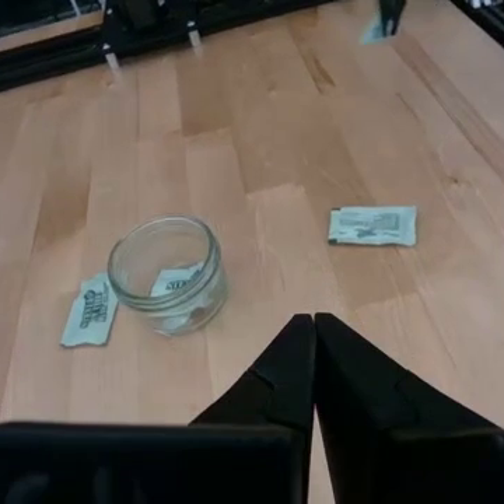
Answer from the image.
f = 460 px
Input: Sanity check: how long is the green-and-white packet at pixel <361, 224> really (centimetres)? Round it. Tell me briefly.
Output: Probably 6 centimetres.
